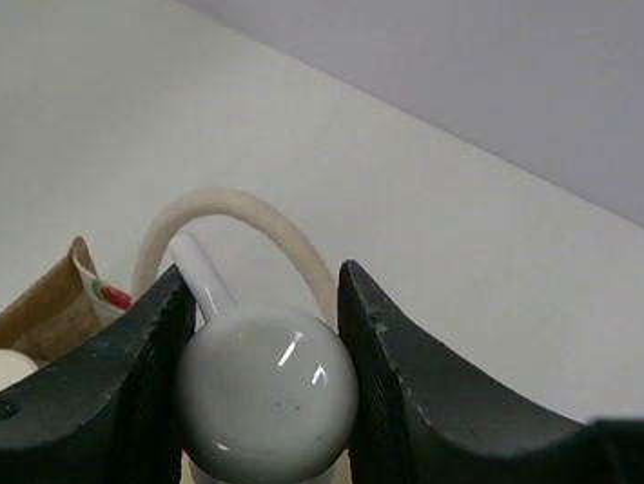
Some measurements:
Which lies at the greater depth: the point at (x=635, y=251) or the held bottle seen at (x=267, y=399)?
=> Probably the point at (x=635, y=251).
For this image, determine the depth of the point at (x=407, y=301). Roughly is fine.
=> The depth is 524 millimeters.
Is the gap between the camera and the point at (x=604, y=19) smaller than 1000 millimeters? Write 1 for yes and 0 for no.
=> 1
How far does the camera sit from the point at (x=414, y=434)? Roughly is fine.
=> It's 74 millimeters away.
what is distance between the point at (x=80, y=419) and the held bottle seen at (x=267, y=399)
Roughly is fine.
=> Roughly 40 millimeters.
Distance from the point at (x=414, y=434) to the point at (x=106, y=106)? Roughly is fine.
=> 599 millimeters or so.
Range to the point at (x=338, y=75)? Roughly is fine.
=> Close to 648 millimeters.
